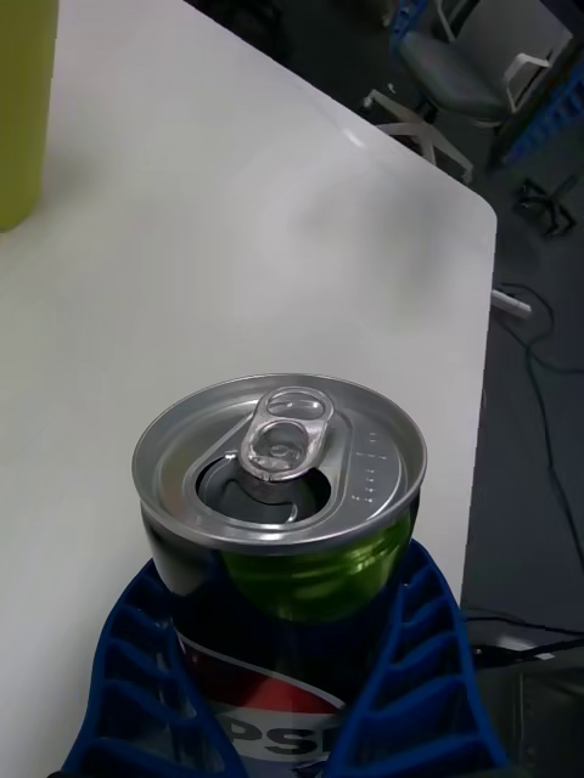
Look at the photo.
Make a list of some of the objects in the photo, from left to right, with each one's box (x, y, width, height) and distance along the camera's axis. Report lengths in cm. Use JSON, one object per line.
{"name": "gray office chair", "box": [363, 0, 204, 184], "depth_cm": 216.6}
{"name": "black cable", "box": [461, 603, 123, 34], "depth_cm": 140.0}
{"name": "black cable", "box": [465, 616, 119, 22], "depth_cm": 143.0}

